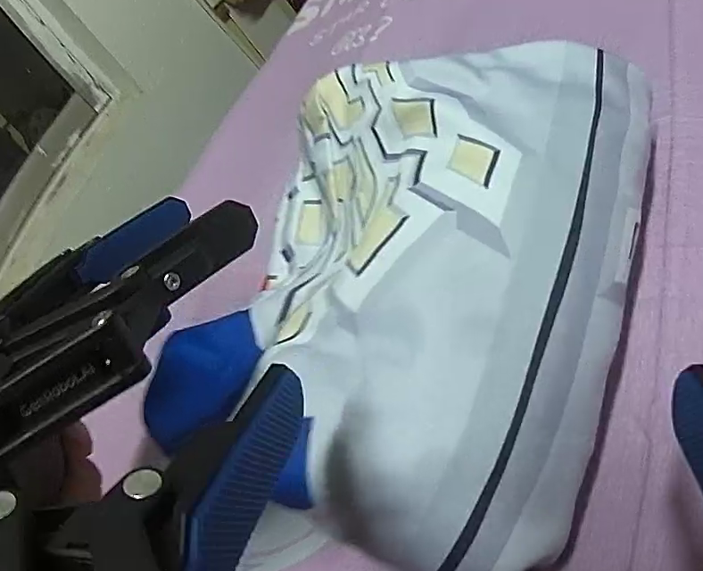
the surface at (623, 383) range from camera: 15.8 cm
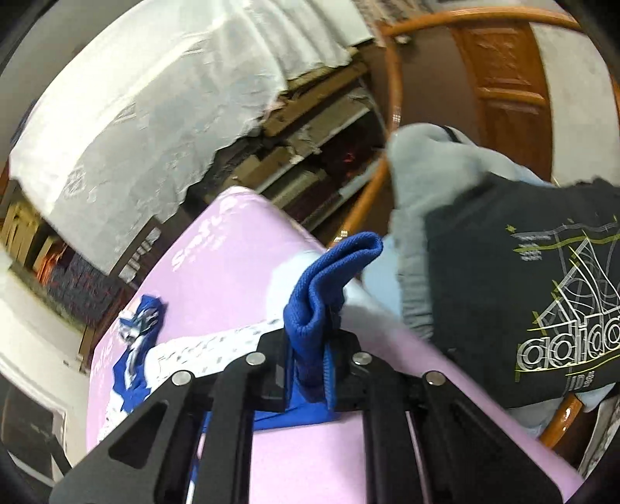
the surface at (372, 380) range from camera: 6.5 cm
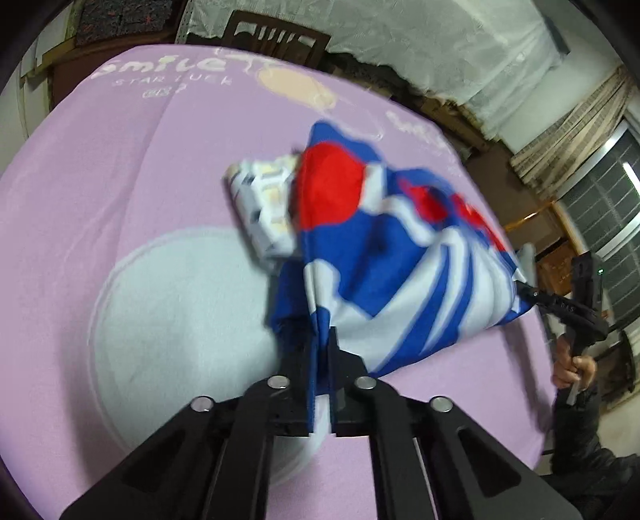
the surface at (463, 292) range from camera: 15.3 cm
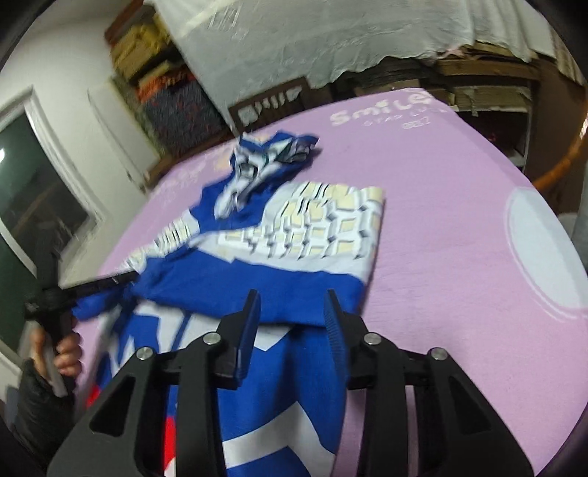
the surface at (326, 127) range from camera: 42.7 cm
